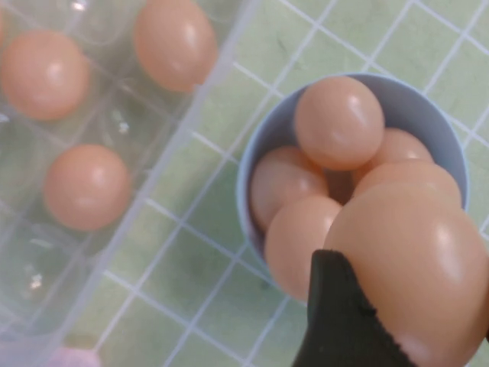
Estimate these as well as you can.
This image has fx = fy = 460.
- Rotate the picture 90 degrees clockwise: which edge, bottom or top, is the bowl near <409, 112> now closer to?
- bottom
- Hit the bowl near <409, 112> from its right side, as seen in the image: would it move toward the picture's middle?
- yes
